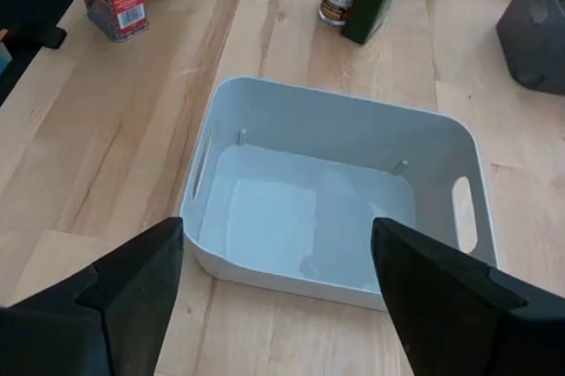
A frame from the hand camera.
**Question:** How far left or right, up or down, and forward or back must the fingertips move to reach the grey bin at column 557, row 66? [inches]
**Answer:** I'd say 12.3 inches to the right, 0.7 inches up and 12.0 inches forward.

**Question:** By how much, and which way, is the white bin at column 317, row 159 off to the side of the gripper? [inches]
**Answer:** Approximately 2.2 inches to the right.

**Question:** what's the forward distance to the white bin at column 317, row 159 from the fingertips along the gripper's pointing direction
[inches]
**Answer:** 9.1 inches along the approach axis.

